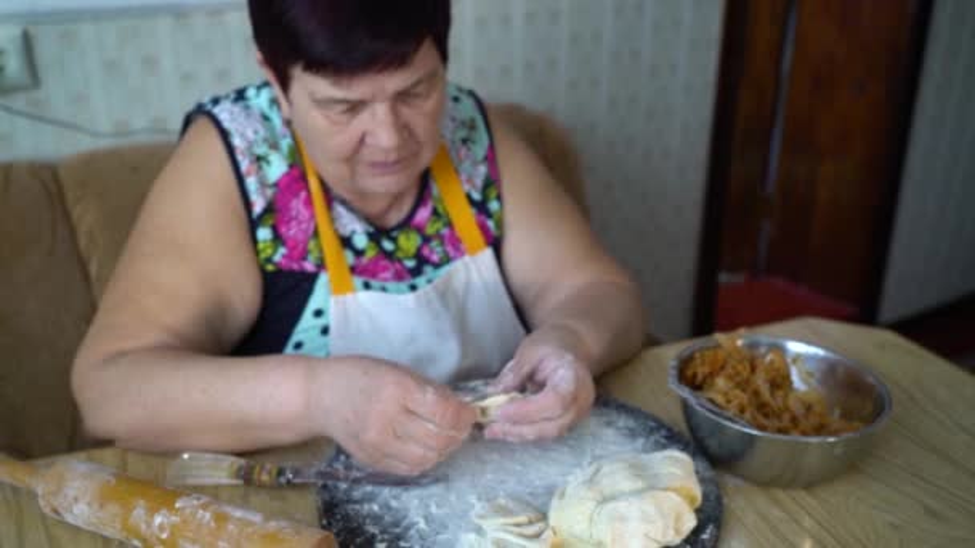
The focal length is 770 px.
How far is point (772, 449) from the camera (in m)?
0.887
